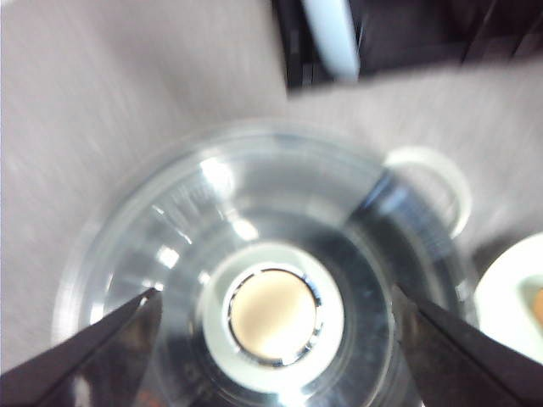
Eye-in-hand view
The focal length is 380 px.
How far is the spot at pixel [496, 271] located from the spot at pixel [487, 207] (cm)? Answer: 6.5
Looking at this photo, what's the depth of the spot at pixel [233, 55] (cm)? Answer: 44.1
Estimate how far from the lens the spot at pixel [511, 232] is. Report lengths in cm. Answer: 38.6
Quick one: depth of the spot at pixel [487, 207] (cm)? Answer: 39.3
Compared with the spot at pixel [496, 271], is the spot at pixel [455, 270] farther from the camera? Yes or no? Answer: No
